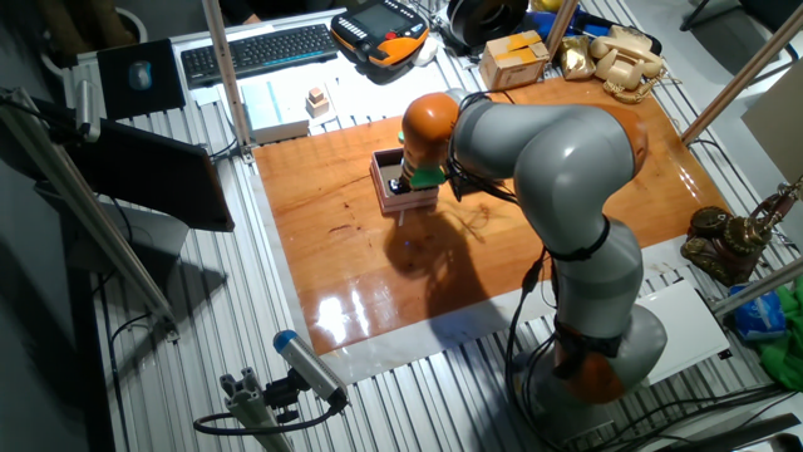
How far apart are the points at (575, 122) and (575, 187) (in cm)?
10.6
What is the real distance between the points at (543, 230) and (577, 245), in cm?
5.4
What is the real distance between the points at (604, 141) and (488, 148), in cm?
20.7
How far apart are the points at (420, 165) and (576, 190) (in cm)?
50.1
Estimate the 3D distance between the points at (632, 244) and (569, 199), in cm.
17.1
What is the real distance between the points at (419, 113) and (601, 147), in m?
0.410
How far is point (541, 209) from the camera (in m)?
0.804
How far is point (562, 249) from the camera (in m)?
0.859
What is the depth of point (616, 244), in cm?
85.6
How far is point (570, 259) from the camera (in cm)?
87.3
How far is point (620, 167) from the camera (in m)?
0.798
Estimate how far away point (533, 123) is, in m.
0.915
